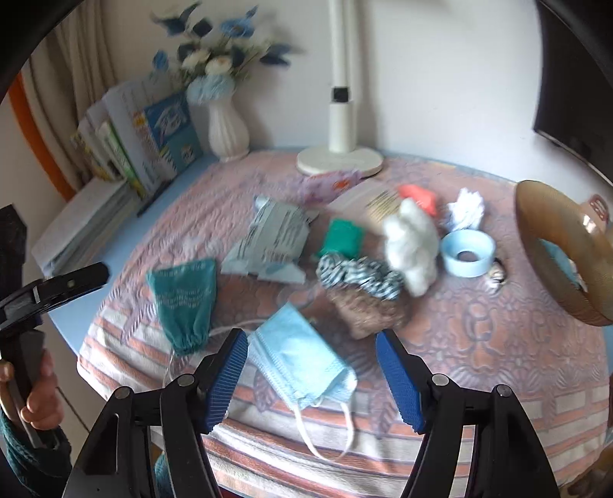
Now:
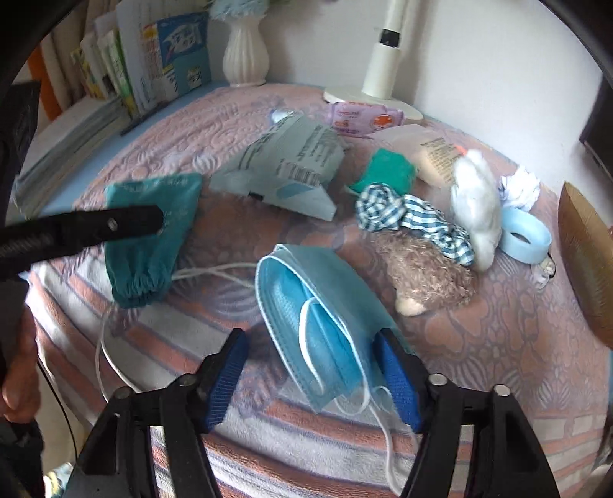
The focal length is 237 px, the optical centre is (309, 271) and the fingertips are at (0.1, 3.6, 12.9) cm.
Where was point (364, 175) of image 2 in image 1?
[325, 242]
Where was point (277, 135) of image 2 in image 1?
[259, 227]
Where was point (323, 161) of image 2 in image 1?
[292, 243]
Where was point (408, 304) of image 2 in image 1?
[355, 332]
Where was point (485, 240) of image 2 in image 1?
[414, 274]
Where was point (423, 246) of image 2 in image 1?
[357, 294]
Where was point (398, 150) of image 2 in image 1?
[347, 217]
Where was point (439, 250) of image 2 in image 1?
[368, 294]
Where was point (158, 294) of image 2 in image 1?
[201, 345]
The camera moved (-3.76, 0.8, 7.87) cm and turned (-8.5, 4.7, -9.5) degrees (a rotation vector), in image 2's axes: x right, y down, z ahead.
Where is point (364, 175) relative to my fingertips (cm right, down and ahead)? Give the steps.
Same point in image 1: (325, 242)
Lens distortion: too large to triangulate
Estimated depth ≈ 16.0 cm
Right of the camera ≈ 4.1 cm
Down from the camera ≈ -7.0 cm
Offset = (right, down, depth) − fingertips = (4.1, -7.0, 16.0) − (0.1, 3.6, 12.9) = (4.0, -10.6, 3.1) cm
Between the fingers? no
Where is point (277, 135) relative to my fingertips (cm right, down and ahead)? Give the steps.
Same point in image 1: (259, 227)
Lens distortion: too large to triangulate
Estimated depth ≈ 14.5 cm
Right of the camera ≈ -2.3 cm
Down from the camera ≈ -9.6 cm
Offset = (right, down, depth) − fingertips = (-2.3, -9.6, 14.5) − (0.1, 3.6, 12.9) = (-2.4, -13.2, 1.6) cm
Between the fingers? no
